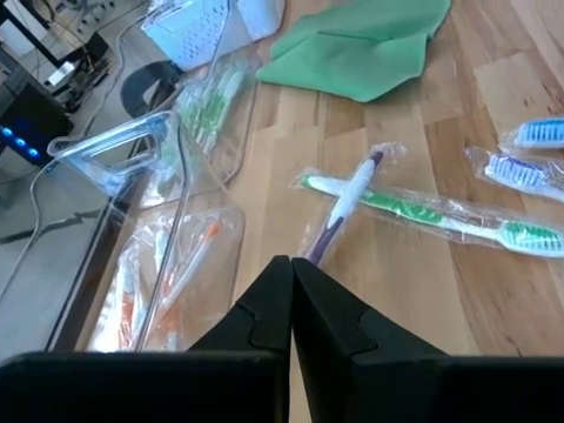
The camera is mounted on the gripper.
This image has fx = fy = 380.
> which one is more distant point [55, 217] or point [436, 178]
Point [55, 217]
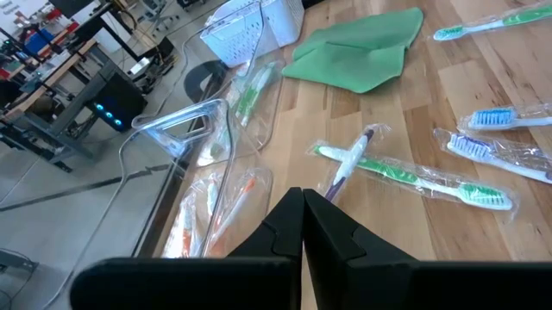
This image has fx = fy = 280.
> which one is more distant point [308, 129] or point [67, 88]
Point [67, 88]
